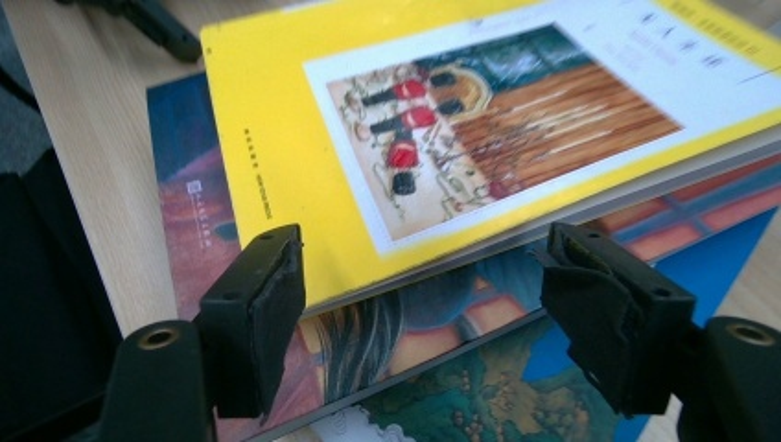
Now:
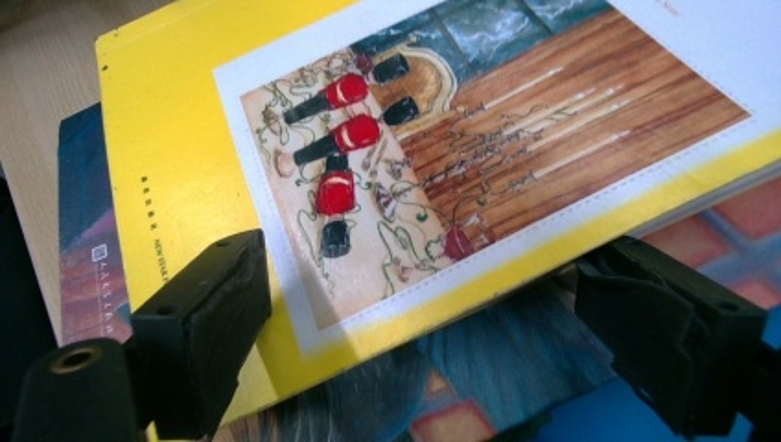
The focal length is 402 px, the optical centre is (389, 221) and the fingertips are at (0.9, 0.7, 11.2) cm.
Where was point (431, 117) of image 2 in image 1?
[473, 112]
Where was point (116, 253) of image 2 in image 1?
[216, 185]
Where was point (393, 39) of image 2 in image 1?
[444, 62]
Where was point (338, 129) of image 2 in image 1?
[404, 114]
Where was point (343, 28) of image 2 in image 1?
[405, 49]
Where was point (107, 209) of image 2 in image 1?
[199, 154]
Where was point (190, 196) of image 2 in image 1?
[286, 146]
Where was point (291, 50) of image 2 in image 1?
[365, 58]
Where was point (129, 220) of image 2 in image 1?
[235, 159]
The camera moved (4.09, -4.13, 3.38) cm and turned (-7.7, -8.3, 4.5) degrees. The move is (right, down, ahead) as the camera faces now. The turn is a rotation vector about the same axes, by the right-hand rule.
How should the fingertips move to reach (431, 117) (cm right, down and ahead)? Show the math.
In image 1: (473, 112)
Lens distortion: small
Corrected for the turn = (473, 112) rotated by (7.7, 8.3, -4.5) degrees = (530, 36)
Shift in x = 530 - 431 = 99 px
Pixels from centre = 530 - 389 = 141 px
Depth = (focal length * move right - pixels from centre * move ahead) / shift = (402 * 4.09 - 141 * 3.38) / 99 = (1644.18 - 476.58) / 99 = 1167.6 / 99 = 11.8 cm
Right of the camera = (x - centre x) * depth / focal length = (431 - 389) * 11.8 / 402 = 1.2 cm
Down from the camera = (y - centre y) * depth / focal length = (117 - 221) * 11.8 / 402 = -3.1 cm
From the fingertips = (right, down, depth) - fingertips = (1.2, -3.1, 11.8) - (0.9, 0.7, 11.2) = (0.3, -3.8, 0.6) cm
Between the fingers? no
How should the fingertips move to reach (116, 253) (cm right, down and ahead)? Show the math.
In image 1: (216, 185)
Lens distortion: small
Corrected for the turn = (216, 185) rotated by (7.7, 8.3, -4.5) degrees = (275, 144)
Shift in x = 275 - 116 = 159 px
Pixels from centre = 275 - 389 = -114 px
Depth = (focal length * move right - pixels from centre * move ahead) / shift = (402 * 4.09 - (-114) * 3.38) / 159 = (1644.18 - (-385.32)) / 159 = 2029.5 / 159 = 12.8 cm
Right of the camera = (x - centre x) * depth / focal length = (116 - 389) * 12.8 / 402 = -8.7 cm
Down from the camera = (y - centre y) * depth / focal length = (253 - 221) * 12.8 / 402 = 1.0 cm
From the fingertips = (right, down, depth) - fingertips = (-8.7, 1.0, 12.8) - (0.9, 0.7, 11.2) = (-9.6, 0.3, 1.6) cm
Between the fingers? no
